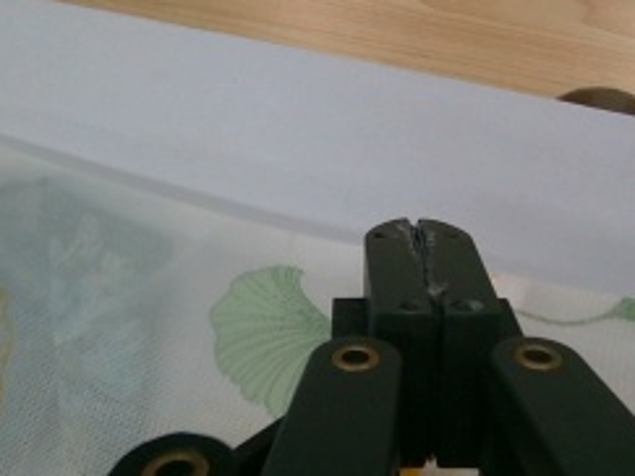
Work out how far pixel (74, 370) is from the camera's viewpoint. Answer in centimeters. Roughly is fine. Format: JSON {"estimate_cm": 17}
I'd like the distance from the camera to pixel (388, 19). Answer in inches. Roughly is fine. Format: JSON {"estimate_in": 11}
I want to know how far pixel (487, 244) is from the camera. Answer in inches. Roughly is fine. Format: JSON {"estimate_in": 7}
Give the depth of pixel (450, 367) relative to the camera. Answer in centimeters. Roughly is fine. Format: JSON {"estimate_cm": 8}
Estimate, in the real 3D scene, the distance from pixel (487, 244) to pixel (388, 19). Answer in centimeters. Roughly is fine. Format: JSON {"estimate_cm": 14}
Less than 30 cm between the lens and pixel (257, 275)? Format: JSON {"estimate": true}
